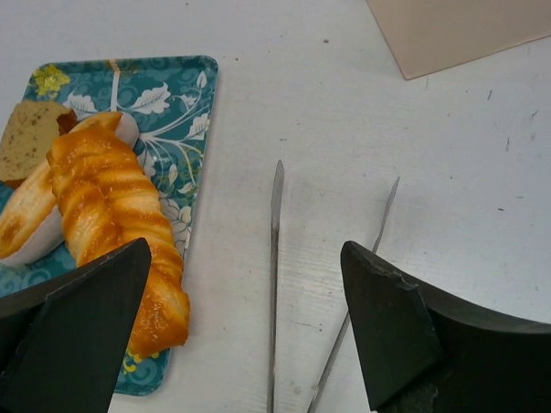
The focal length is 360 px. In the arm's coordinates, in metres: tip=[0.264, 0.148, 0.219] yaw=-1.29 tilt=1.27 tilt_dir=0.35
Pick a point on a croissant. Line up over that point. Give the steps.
Croissant: pixel (109, 205)
Going straight down, the gripper lands at: (293, 306)
Error right in the image ~ -0.166 m
Error up in the image ~ 0.088 m
Image right, in the arm's axes = (cos(yaw), sin(yaw)) = (cos(-1.29), sin(-1.29)) = (0.277, -0.961)
Image up, in the arm's axes = (-sin(yaw), cos(yaw)) = (0.961, 0.277)
Move = error right * image right + error up * image up = -0.166 * (0.277, -0.961) + 0.088 * (0.961, 0.277) = (0.039, 0.184) m
Target = tip + move = (0.264, 0.148) + (0.039, 0.184) = (0.303, 0.332) m
Distance to move = sqrt(0.039**2 + 0.184**2) = 0.188 m
Lined up before moving (within 0.02 m)? 0.188 >= 0.02, so no
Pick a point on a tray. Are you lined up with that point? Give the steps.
Tray: pixel (168, 92)
Going straight down, the gripper lands at: (293, 306)
Error right in the image ~ -0.147 m
Error up in the image ~ 0.256 m
Image right, in the arm's axes = (cos(yaw), sin(yaw)) = (cos(-1.29), sin(-1.29)) = (0.277, -0.961)
Image up, in the arm's axes = (-sin(yaw), cos(yaw)) = (0.961, 0.277)
Move = error right * image right + error up * image up = -0.147 * (0.277, -0.961) + 0.256 * (0.961, 0.277) = (0.205, 0.212) m
Target = tip + move = (0.264, 0.148) + (0.205, 0.212) = (0.469, 0.360) m
Distance to move = sqrt(0.205**2 + 0.212**2) = 0.295 m
Lined up (within 0.02 m)? 0.295 >= 0.02, so no
